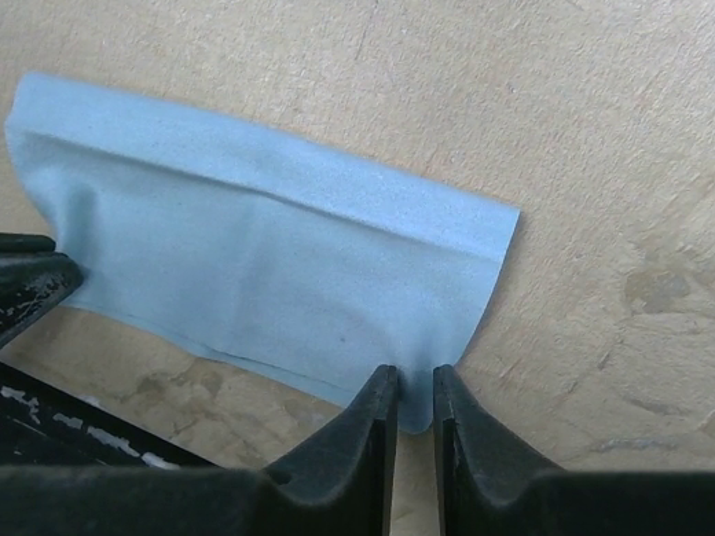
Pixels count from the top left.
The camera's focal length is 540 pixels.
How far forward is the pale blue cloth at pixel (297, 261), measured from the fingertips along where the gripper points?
2.6 centimetres.
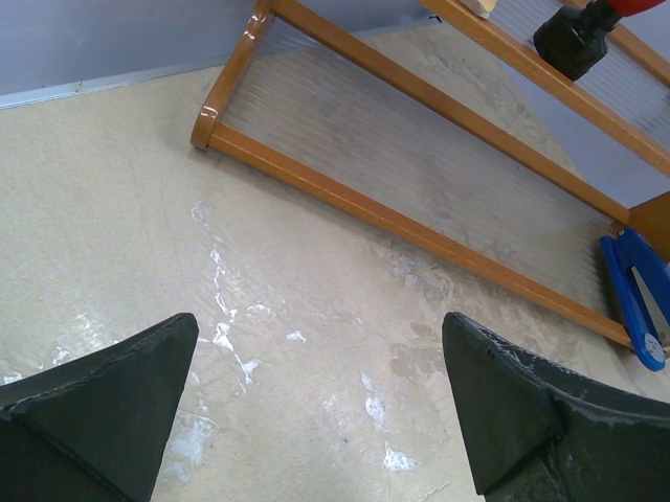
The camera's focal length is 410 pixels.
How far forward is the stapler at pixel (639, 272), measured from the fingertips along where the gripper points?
18.3 centimetres.
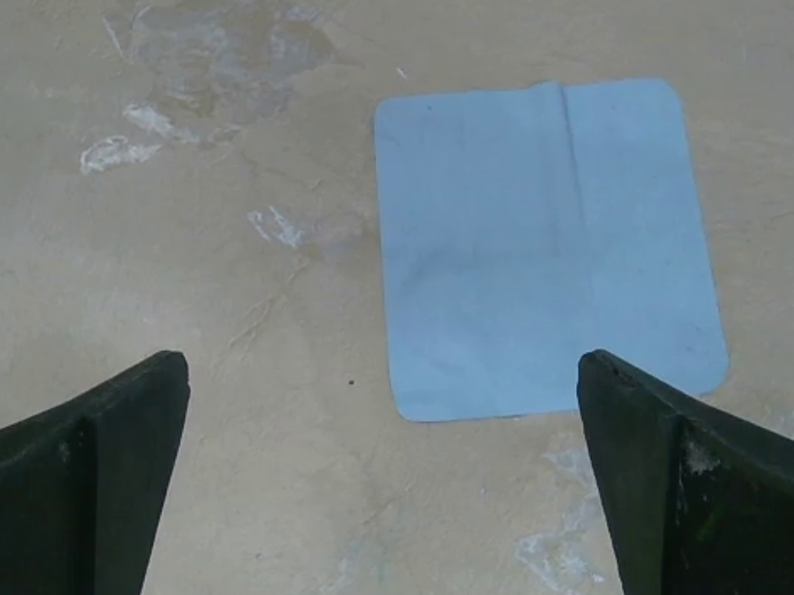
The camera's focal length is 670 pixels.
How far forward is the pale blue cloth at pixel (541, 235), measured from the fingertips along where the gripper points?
11.0 centimetres.
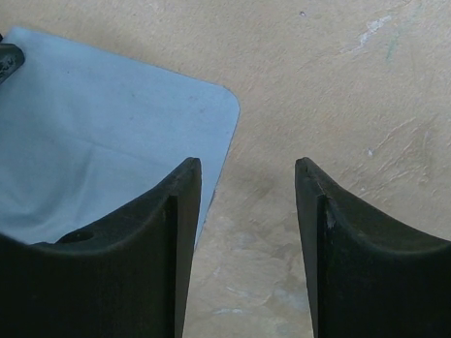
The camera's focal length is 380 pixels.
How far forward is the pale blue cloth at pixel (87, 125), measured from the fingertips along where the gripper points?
4.5 centimetres.
